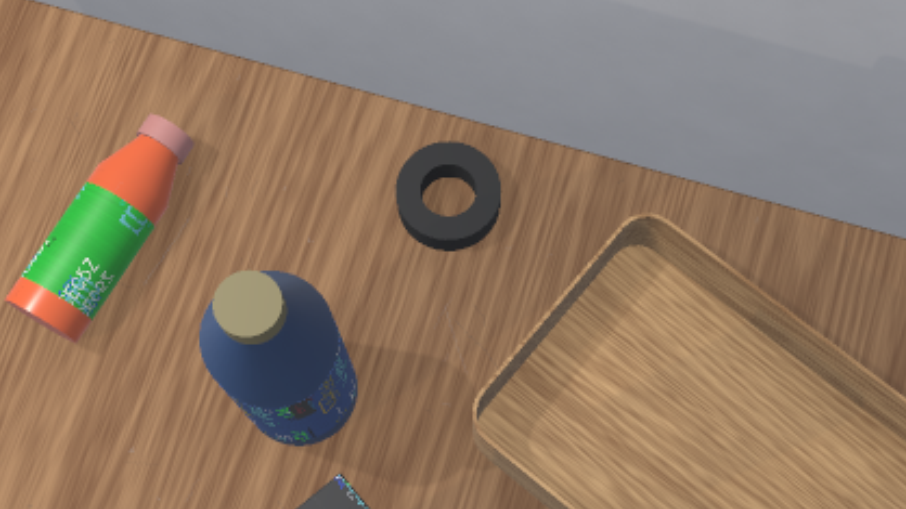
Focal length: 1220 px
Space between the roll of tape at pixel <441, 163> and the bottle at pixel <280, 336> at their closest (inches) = 3.1
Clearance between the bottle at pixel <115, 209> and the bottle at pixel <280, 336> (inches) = 3.4
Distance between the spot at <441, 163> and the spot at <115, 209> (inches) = 7.2
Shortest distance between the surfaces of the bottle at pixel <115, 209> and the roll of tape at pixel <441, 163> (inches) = 4.7
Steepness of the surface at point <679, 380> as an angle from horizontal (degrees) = 0
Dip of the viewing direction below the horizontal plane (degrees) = 71
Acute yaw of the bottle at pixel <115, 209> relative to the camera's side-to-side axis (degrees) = 60
